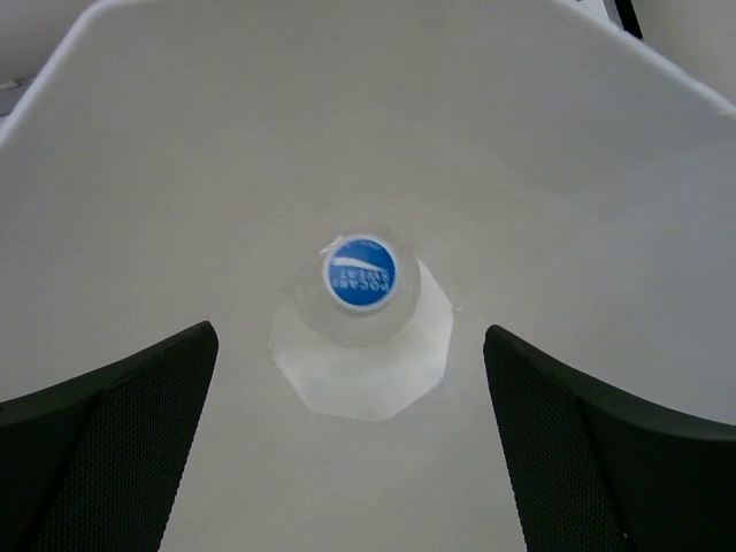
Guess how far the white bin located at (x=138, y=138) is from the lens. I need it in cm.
13.5 cm
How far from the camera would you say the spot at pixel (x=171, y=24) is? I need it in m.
0.115 m
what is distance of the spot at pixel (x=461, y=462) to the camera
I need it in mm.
386 mm
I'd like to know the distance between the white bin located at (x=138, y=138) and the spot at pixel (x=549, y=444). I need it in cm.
13.9 cm
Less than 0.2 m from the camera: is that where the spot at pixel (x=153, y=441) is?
Yes
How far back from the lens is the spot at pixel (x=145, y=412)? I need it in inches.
4.1 in
